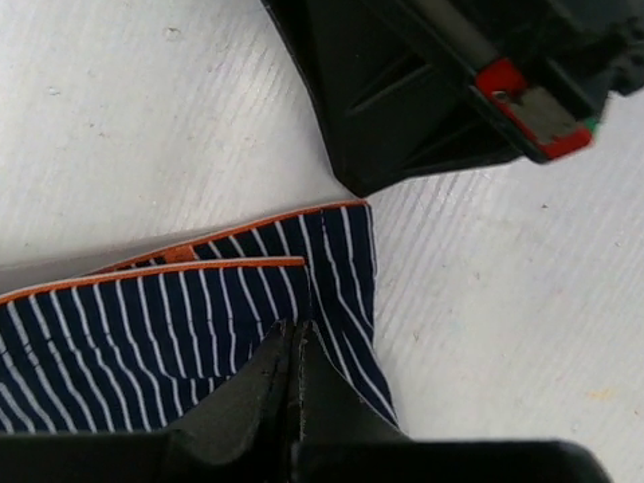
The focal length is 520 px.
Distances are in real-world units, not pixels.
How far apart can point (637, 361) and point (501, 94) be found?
157 mm

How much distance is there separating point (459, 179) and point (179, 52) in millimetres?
98

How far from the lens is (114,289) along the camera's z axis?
6.60 inches

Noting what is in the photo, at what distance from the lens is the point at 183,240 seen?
0.173 metres

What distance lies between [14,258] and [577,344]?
0.646 ft

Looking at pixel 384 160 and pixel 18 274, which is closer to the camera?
pixel 384 160

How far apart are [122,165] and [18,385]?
0.081m

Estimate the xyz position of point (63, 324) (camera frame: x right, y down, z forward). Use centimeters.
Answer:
(-8.4, 2.7, 16.9)

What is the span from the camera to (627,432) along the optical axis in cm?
19.6

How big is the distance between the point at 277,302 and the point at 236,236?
25mm

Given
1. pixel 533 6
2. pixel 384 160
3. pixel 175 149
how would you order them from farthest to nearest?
pixel 175 149 > pixel 384 160 > pixel 533 6

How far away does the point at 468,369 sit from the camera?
187 mm

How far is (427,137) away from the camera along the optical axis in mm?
127

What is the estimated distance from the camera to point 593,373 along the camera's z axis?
0.190m

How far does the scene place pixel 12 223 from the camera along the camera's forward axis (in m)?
0.169

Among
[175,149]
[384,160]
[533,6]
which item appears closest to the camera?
[533,6]

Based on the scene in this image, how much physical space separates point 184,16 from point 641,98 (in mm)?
149

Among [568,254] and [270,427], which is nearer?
[270,427]

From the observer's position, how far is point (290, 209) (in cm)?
17.2

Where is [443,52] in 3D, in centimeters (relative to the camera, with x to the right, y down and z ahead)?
(1.8, -2.8, 7.8)

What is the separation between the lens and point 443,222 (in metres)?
0.175

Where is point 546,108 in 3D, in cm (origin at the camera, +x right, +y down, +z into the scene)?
(3.3, -1.9, 7.5)

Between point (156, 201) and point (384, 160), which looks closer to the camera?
point (384, 160)
